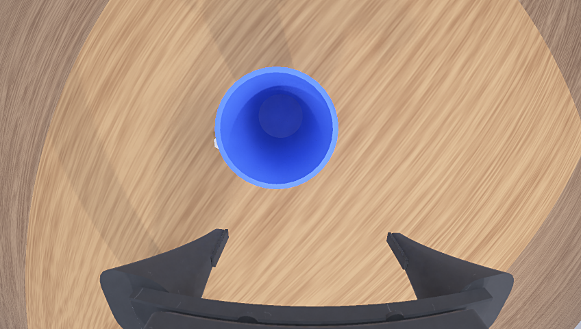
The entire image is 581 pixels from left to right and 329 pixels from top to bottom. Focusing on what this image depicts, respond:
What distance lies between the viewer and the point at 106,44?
8.77 inches

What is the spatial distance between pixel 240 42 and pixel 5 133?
1.656m

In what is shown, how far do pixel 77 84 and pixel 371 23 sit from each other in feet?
1.084

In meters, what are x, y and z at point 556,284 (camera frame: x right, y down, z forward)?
(2.129, 0.956, 1.198)

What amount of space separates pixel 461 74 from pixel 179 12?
0.302 meters

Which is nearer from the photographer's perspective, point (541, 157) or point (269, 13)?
point (269, 13)

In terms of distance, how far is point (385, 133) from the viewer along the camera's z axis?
0.253 m

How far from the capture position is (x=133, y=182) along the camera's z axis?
26.2cm

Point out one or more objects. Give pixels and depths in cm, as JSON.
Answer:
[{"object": "cup", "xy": [276, 127], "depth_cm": 24.6}]

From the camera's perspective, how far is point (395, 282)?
0.985ft

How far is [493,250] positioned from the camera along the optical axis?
296 millimetres

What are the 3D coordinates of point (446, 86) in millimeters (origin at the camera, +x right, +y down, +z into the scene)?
(165, -83, 241)

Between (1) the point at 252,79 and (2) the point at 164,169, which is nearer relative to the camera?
(1) the point at 252,79

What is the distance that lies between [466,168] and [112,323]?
0.576 meters

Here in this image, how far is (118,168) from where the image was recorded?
25.8 cm

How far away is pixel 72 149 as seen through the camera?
25.1 centimetres

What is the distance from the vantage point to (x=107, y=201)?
0.268m

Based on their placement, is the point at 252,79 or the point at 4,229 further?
the point at 4,229
